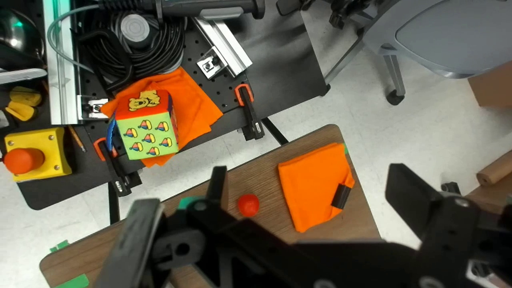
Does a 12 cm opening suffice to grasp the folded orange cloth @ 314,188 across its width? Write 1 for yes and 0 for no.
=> 0
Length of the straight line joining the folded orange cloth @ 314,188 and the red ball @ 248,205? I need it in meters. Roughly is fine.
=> 0.14
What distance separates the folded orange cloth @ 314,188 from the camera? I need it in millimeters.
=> 614
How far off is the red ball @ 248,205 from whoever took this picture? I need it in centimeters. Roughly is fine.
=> 57
